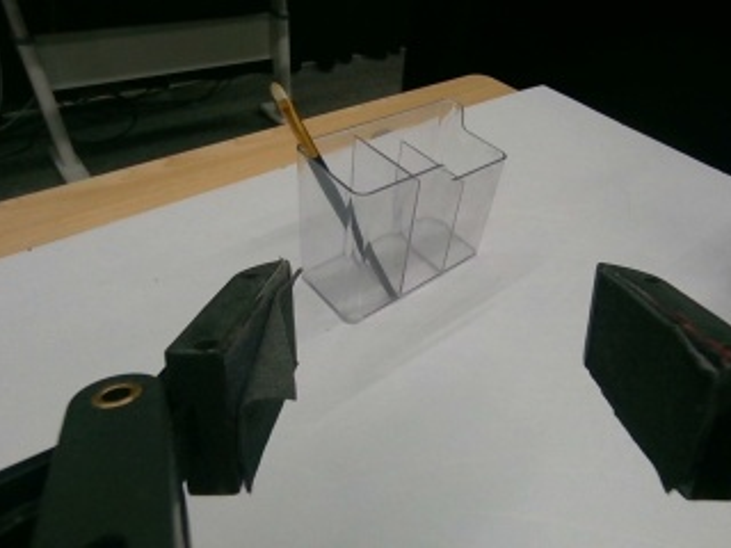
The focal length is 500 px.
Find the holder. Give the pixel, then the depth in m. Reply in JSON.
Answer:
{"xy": [400, 218], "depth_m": 0.282}

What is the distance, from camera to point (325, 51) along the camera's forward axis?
7.529ft

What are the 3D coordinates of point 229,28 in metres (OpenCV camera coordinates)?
(-0.444, -0.806, 1.649)

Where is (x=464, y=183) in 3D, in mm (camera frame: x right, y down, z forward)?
(62, -56, 304)

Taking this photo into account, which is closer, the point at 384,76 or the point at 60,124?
the point at 60,124

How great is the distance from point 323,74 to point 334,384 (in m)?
2.250

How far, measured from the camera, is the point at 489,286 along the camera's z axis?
0.358 metres

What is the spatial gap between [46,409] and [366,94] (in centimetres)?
211.1

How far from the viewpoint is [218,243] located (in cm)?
37.1

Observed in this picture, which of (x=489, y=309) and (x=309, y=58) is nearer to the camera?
(x=489, y=309)

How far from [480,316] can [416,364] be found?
0.064 m

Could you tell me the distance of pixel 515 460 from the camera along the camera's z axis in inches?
10.26

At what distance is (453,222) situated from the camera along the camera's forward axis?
0.326 metres

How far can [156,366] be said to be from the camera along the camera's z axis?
0.946ft

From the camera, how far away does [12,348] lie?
0.291 meters

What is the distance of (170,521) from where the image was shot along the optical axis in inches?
1.91

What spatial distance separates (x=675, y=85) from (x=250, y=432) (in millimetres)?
929

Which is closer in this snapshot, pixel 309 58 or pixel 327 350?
pixel 327 350
